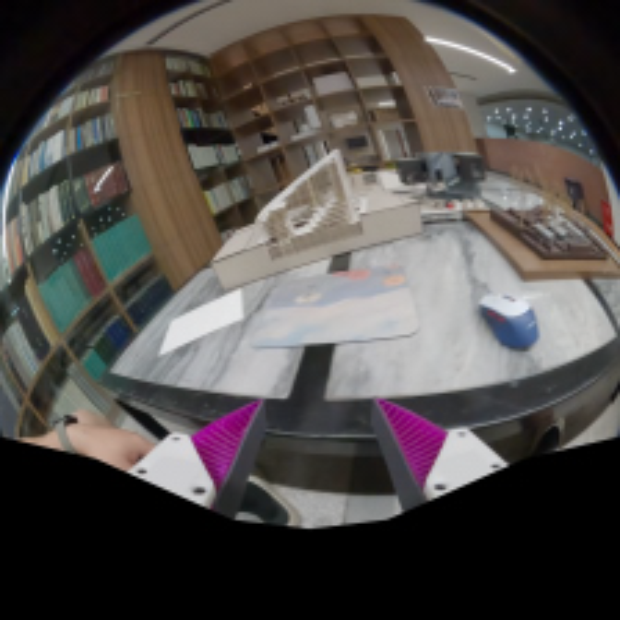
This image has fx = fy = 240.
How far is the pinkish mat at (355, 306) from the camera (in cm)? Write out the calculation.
True size ≈ 26.5 cm
Opposite edges: (258, 317), (410, 300)
Size in pixels = √((410 − 258)² + (317 − 300)²) = 153 px
Distance from the camera = focal length × true size ÷ size in pixels = 240 × 26.5 ÷ 153 = 41.6 cm
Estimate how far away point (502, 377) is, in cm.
19.3
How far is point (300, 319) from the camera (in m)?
0.398
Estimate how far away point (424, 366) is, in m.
0.249
